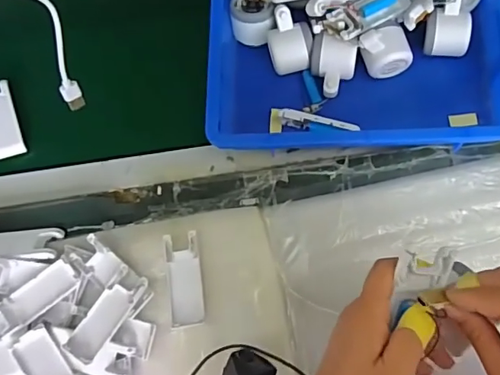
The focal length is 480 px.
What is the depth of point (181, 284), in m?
0.547
